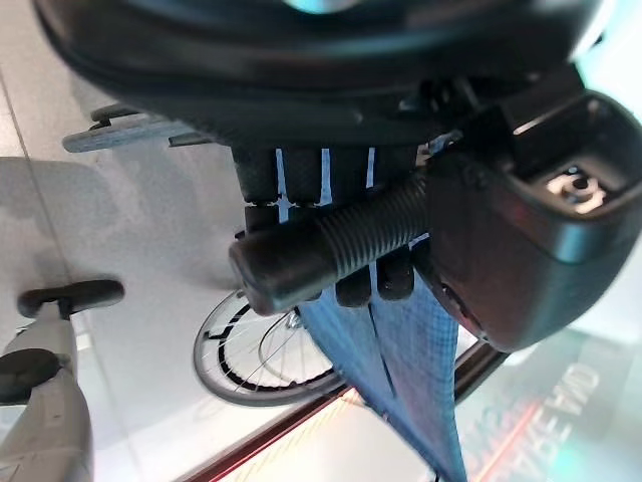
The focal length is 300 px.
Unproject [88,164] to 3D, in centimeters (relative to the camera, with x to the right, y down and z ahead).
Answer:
(-48.6, -16.9, 60.0)

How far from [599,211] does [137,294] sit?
855 millimetres

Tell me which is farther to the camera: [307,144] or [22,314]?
[22,314]

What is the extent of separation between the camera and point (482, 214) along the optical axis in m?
0.06

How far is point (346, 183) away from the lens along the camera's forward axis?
11.2 centimetres

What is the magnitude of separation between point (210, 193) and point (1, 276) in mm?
420

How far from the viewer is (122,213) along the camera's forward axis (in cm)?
66.0

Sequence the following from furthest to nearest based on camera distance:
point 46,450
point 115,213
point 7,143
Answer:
point 115,213, point 7,143, point 46,450

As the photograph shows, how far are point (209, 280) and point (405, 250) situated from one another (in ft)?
2.63

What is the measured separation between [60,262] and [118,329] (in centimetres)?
20.0

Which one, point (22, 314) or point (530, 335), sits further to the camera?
point (22, 314)

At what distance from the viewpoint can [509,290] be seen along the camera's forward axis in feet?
0.22

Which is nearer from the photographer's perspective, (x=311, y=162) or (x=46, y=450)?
(x=311, y=162)

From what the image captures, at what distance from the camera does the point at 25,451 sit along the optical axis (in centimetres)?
30.2

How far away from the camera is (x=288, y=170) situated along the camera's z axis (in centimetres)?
11.2

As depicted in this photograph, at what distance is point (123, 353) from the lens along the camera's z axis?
74.2 cm

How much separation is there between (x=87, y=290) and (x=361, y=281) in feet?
2.45

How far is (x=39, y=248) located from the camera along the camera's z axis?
58.5cm

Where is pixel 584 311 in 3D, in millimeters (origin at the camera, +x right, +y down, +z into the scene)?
(51, 13, 62)

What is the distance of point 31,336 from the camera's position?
1.570 feet

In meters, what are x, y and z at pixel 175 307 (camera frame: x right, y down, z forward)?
(-0.417, 0.149, 0.790)

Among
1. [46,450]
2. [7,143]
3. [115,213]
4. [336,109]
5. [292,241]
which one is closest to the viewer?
[336,109]

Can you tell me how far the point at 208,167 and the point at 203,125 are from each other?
0.76 metres
